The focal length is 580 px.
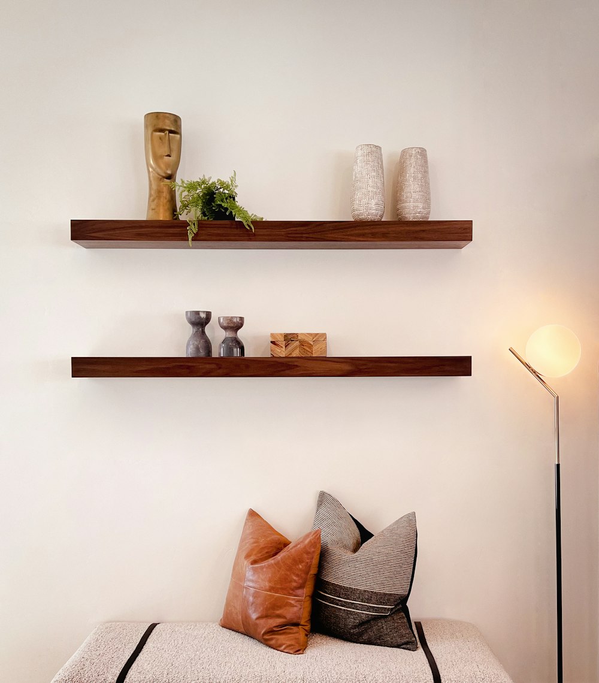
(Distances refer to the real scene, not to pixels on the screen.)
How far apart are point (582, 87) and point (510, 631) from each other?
2.03 metres

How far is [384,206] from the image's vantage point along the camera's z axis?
6.73 ft

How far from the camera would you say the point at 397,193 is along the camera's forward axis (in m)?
2.06

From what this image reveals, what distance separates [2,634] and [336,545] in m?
1.27

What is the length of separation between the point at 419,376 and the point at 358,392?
23 centimetres

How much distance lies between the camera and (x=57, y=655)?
2.11 m

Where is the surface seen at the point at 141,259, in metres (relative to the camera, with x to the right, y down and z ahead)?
(-0.58, -0.30, 2.13)

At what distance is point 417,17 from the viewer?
2148mm

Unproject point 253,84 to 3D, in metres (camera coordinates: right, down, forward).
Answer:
(-0.17, -0.96, 2.14)

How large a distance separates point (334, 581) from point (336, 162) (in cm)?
147

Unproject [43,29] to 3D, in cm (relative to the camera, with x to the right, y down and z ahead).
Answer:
(-94, -115, 213)

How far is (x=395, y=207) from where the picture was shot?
2105mm

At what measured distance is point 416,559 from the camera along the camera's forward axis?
81.3 inches

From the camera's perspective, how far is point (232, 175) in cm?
214

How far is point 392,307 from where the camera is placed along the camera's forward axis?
2.14 metres

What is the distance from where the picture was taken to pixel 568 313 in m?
2.15

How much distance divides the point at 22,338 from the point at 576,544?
2.17m

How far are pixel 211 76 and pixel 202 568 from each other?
5.95 ft
